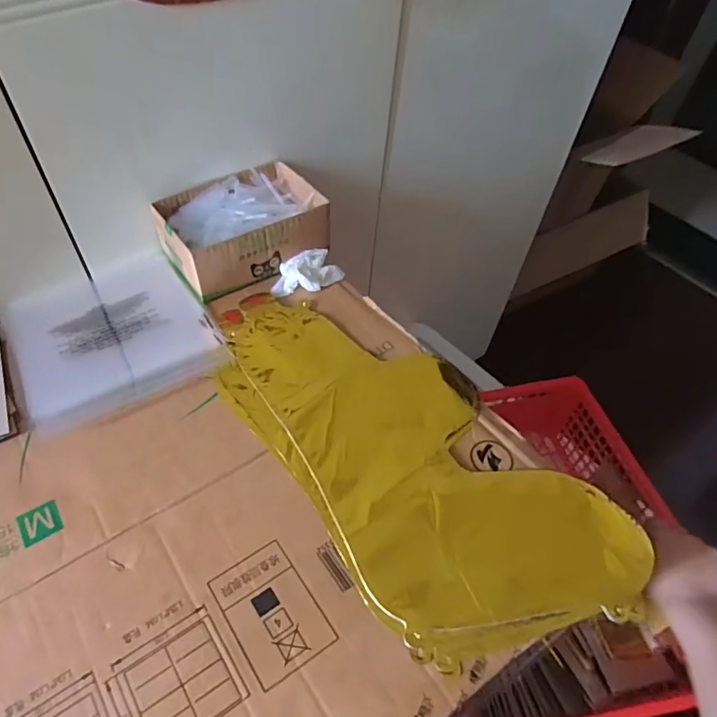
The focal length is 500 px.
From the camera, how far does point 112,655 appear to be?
13.11 inches

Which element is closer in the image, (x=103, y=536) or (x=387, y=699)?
(x=387, y=699)

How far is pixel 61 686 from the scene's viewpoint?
31.7 cm

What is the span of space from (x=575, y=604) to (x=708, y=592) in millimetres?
183

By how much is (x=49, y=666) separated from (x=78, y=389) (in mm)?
258

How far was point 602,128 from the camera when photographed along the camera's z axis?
1383 mm

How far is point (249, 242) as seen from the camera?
1.872 ft

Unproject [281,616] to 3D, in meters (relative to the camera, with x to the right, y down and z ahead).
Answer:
(-0.060, 0.198, 0.365)

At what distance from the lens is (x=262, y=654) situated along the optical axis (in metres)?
0.347

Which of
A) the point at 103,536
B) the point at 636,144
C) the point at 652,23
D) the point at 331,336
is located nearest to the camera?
the point at 103,536

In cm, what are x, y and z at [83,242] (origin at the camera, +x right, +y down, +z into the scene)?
(-34.2, -14.2, 59.2)

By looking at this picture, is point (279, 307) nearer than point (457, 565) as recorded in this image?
No

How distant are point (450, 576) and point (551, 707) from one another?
33.8cm

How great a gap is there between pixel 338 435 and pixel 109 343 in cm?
28.1

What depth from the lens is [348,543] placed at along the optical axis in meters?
0.403

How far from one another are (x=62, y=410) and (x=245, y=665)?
0.968 ft

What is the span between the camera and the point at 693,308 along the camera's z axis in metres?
2.071

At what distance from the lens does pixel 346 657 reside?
0.353 m

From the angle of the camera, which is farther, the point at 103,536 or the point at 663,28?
the point at 663,28

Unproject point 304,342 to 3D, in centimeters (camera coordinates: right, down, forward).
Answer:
(-6.1, -1.5, 54.1)

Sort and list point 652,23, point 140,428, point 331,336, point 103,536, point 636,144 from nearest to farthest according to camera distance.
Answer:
1. point 103,536
2. point 140,428
3. point 331,336
4. point 636,144
5. point 652,23

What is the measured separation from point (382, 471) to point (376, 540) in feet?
0.200

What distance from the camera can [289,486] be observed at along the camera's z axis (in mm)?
433
